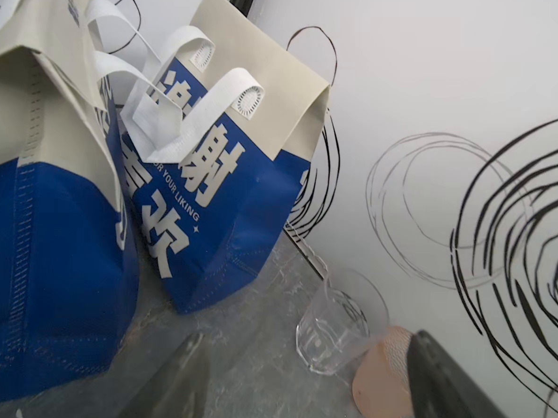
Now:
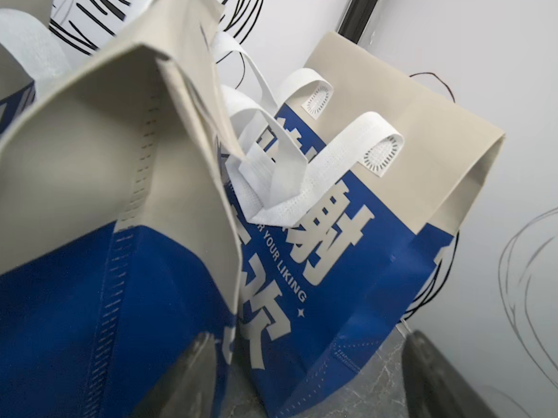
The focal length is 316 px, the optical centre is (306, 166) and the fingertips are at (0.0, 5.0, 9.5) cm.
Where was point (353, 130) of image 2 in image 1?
[224, 83]
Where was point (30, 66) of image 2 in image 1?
out of view
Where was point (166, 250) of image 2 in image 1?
[63, 178]
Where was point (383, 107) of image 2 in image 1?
[250, 63]
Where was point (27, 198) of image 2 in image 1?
out of view
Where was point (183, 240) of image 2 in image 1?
[77, 171]
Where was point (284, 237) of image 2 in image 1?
[179, 173]
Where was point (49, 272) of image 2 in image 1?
out of view
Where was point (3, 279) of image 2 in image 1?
out of view
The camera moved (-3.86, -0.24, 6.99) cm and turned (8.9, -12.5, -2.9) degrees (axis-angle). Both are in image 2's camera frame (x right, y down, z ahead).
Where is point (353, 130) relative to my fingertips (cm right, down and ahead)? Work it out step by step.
Match in image 1: (224, 83)
Lens distortion: small
With the camera's turn undone = (224, 83) rotated by (-8.9, 12.5, 2.9) degrees = (299, 134)
Shift in x = 299 - 353 = -54 px
Pixels from centre = 299 - 306 = -7 px
Depth = (focal length · move right - pixels from centre · move ahead) / shift = (316 · (-3.86) - (-7) · 6.99) / (-54) = (-1219.76 - (-48.93)) / (-54) = -1170.83 / (-54) = 21.7 cm
Right of the camera ≈ 3.2 cm
Down from the camera ≈ -2.3 cm
Offset = (right, down, depth) - fingertips = (3.2, -2.3, 21.7) - (0.0, 5.0, 9.5) = (3.2, -7.3, 12.2) cm
Is that point where the fingertips would close? no
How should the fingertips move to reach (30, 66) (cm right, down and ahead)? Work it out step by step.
Match in image 1: out of view, so can't triangulate
Estimated depth ≈ 12.3 cm
Right of the camera ≈ -10.8 cm
Down from the camera ≈ -3.7 cm
Offset = (right, down, depth) - fingertips = (-10.8, -3.7, 12.3) - (0.0, 5.0, 9.5) = (-10.8, -8.7, 2.8) cm
Is that point where the fingertips would close? no
